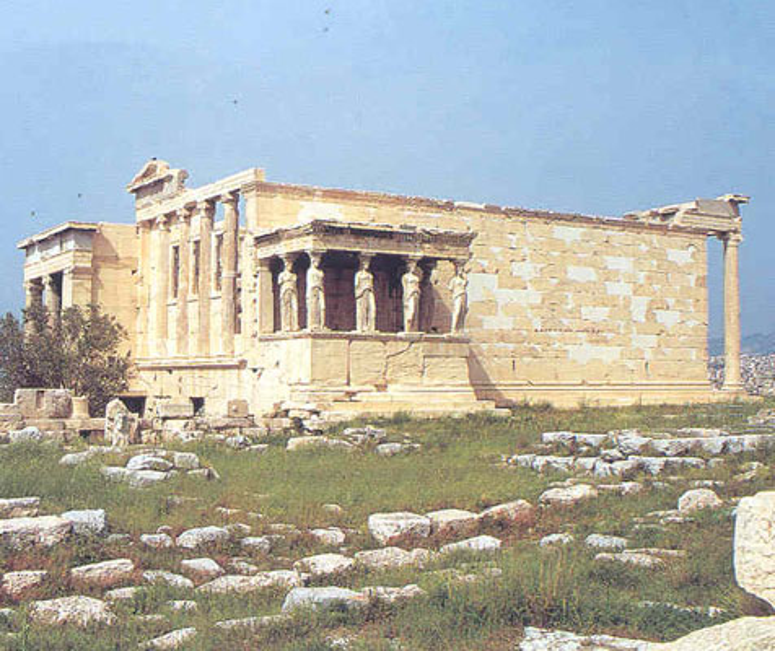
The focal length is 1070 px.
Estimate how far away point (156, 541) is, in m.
9.664
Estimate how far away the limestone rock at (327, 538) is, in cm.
1000.4
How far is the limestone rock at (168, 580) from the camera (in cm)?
831.2
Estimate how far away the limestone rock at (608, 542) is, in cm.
915.6
